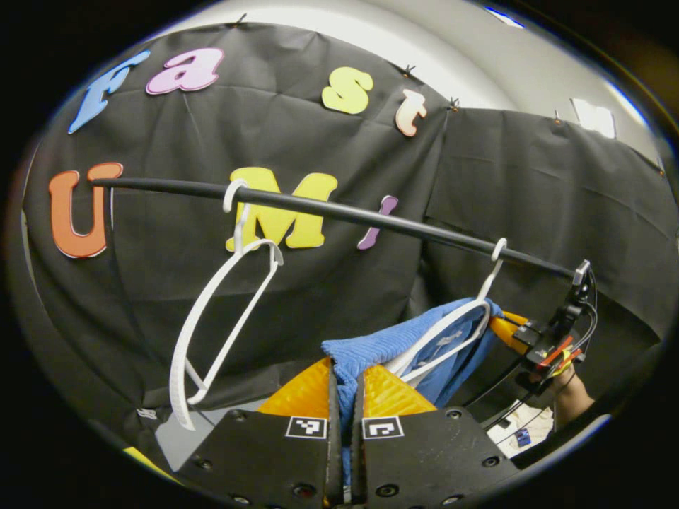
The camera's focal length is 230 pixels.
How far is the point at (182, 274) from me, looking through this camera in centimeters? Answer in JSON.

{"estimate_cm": 50.5}

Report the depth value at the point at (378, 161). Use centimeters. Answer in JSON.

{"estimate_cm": 73.9}

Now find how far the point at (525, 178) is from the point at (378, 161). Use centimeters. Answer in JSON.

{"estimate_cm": 56.8}

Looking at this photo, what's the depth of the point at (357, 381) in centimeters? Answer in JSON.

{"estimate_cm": 10.8}

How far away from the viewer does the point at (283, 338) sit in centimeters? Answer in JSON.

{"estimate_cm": 82.6}

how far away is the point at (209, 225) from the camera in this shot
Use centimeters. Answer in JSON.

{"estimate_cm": 51.4}

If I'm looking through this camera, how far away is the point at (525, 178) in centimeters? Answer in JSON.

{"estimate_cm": 56.5}

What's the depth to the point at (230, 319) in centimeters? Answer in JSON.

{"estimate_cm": 64.0}

